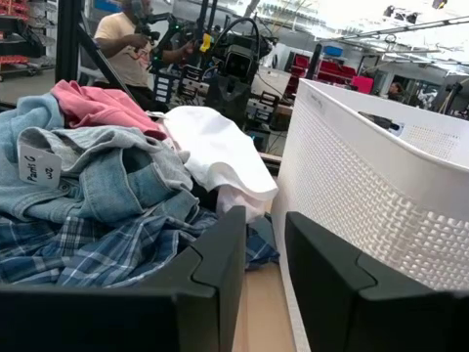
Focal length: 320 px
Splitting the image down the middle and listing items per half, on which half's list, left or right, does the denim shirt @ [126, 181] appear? left
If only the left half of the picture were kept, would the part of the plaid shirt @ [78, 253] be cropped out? no
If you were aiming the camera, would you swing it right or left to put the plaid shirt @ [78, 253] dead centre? left
